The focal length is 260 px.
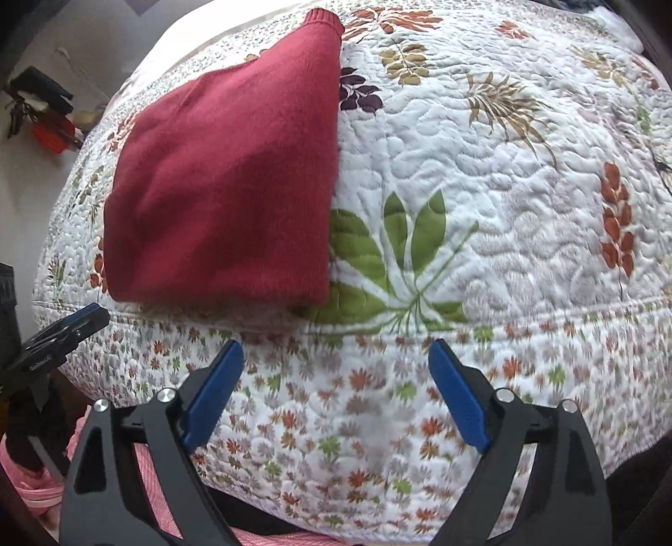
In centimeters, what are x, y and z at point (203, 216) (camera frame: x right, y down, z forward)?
(-8.5, -3.9, 14.8)

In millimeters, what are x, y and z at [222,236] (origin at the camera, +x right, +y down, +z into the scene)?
(-68, -25, 144)

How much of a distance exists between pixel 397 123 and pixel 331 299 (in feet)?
0.474

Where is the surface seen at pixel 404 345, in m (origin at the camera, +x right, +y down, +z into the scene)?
(0.039, 0.039, 0.142)

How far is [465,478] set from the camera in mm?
109

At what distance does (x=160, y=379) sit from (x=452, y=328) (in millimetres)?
235

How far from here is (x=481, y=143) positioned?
6.12 inches

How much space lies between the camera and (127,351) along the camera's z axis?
0.651ft

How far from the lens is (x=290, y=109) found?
0.437ft

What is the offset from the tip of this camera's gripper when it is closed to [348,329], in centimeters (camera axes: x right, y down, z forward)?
(0.7, -0.6, 2.3)

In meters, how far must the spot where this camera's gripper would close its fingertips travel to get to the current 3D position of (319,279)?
0.038

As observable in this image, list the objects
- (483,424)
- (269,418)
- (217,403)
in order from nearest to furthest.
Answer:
(483,424), (217,403), (269,418)

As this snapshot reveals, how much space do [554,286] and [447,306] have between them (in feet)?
0.259

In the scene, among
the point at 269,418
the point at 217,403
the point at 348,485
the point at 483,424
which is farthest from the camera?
the point at 269,418

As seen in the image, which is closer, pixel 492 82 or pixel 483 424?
pixel 483 424

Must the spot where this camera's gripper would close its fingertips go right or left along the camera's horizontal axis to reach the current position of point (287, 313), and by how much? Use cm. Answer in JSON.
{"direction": "left", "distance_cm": 3.2}

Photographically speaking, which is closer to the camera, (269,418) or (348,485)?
(348,485)

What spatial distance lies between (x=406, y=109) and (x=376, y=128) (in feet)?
0.111

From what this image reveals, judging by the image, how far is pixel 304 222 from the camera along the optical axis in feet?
0.447

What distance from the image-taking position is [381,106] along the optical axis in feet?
0.585

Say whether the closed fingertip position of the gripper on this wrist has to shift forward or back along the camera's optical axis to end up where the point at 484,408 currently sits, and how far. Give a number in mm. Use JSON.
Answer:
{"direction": "back", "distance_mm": 64}

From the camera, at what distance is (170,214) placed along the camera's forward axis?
0.519ft

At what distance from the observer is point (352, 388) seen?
142mm

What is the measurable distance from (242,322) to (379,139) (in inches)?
6.60

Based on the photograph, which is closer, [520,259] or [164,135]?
[520,259]

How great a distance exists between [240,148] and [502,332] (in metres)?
0.197

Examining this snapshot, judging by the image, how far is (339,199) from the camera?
0.172 metres
